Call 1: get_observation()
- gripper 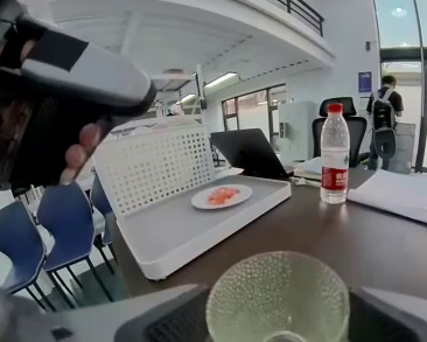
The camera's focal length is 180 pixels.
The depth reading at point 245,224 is 32.5 centimeters.
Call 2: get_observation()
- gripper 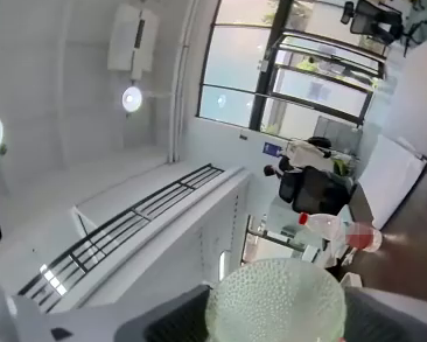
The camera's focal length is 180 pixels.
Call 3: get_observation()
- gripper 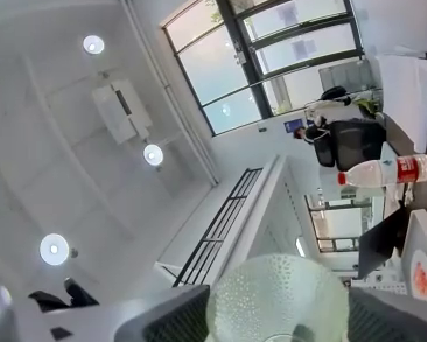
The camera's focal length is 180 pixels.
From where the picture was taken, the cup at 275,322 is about 7.4 centimeters away.
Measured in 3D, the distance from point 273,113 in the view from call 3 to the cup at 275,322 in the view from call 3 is 444.9 centimeters.
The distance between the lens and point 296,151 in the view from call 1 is 354.3 centimeters.
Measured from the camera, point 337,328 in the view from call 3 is 4.6 centimeters away.
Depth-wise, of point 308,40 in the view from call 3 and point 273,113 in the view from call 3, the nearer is point 308,40 in the view from call 3.
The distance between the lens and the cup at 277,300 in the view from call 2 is 7.2 centimeters.
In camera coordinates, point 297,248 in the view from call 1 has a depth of 22.8 centimeters.
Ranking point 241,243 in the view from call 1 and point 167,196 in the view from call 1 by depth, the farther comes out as point 167,196 in the view from call 1.
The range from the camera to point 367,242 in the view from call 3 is 37.3 centimeters.
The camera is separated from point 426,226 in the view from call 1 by 15.1 centimeters.
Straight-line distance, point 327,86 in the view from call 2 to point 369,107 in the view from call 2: 103.2 centimeters.
